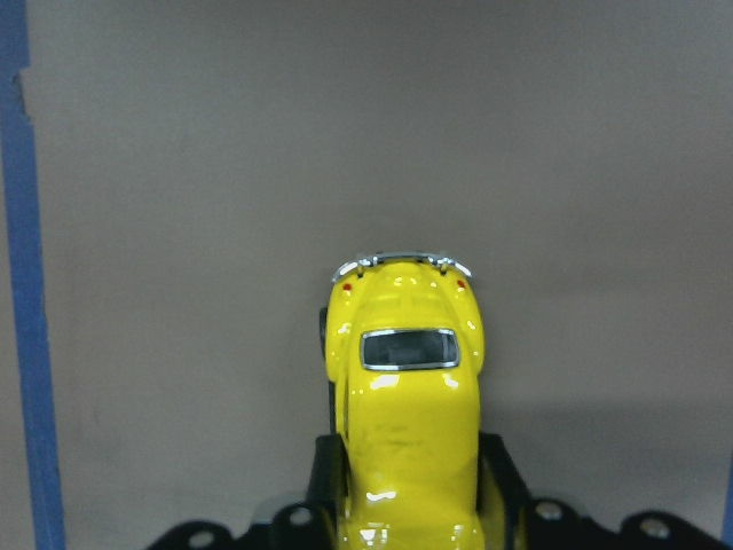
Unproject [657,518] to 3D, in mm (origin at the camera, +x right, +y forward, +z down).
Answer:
(58, 106, 49)

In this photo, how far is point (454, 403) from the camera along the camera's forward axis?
0.445 ft

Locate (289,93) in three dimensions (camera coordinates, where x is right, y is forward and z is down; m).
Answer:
(-0.024, 0.160, -0.055)

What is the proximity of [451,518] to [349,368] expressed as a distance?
0.046m

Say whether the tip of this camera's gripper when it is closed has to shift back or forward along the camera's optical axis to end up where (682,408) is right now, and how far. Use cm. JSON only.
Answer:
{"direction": "forward", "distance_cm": 2.3}

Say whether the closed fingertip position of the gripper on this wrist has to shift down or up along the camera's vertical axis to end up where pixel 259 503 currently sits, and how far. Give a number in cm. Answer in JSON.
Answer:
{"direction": "down", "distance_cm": 2.0}

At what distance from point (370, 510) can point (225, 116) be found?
4.68 inches

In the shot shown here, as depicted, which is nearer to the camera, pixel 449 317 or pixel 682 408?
pixel 449 317

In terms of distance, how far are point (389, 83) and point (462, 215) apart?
0.152ft

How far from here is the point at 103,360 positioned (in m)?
0.170

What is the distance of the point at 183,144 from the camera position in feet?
0.528

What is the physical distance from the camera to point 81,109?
0.518 ft

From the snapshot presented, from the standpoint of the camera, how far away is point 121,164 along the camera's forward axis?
161mm

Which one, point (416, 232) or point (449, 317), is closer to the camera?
point (449, 317)

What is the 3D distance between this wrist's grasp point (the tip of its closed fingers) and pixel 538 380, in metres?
0.054

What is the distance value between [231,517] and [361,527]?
0.065 metres

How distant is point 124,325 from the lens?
0.169 meters

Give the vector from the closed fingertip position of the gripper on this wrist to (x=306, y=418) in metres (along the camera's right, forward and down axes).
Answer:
(-0.032, 0.016, -0.010)

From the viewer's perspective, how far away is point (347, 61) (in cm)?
16.0

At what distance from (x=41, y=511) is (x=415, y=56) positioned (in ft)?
0.625

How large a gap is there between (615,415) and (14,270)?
7.90 inches

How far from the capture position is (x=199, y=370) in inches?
6.78

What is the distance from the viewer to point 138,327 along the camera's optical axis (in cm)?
16.9

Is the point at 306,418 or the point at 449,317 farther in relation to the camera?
the point at 306,418

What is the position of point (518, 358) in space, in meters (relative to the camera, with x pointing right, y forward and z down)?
(0.050, 0.177, 0.028)
